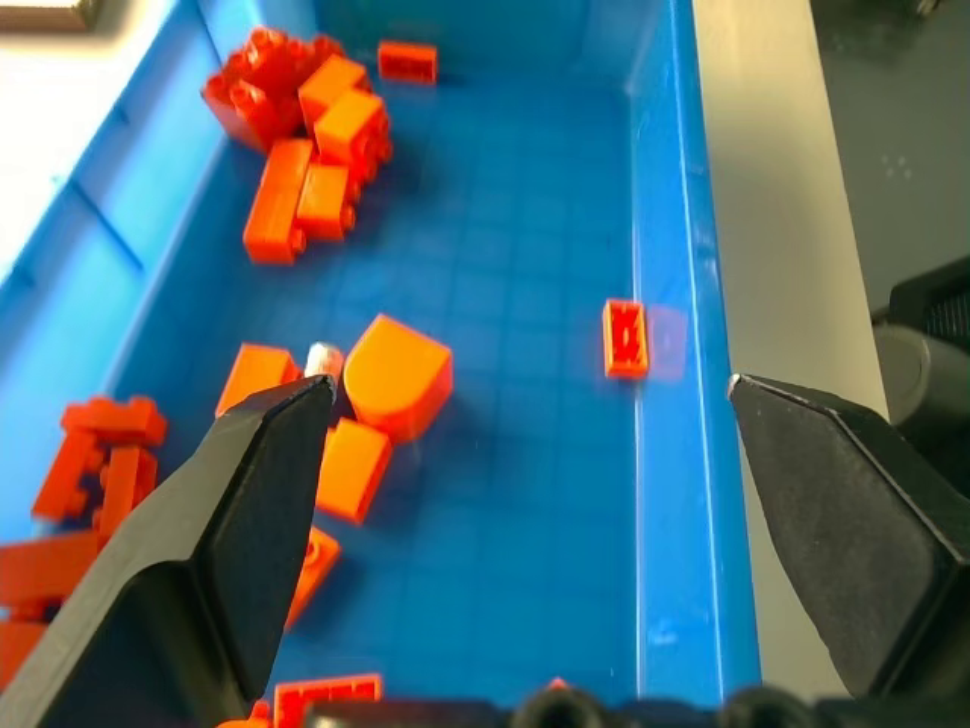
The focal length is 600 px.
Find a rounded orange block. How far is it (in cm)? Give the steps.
Pixel: (399, 378)
Edges: (350, 352), (440, 406)
Span in the image = √((440 - 350)² + (406 - 352)²) = 105 px
Physical span ≈ 3.6 cm
Distance = focal length · physical span / span in the image = 600 · 3.6 / 105 = 20.6 cm
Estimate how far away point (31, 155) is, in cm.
25.7
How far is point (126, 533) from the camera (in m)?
0.062
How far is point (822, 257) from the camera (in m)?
0.268
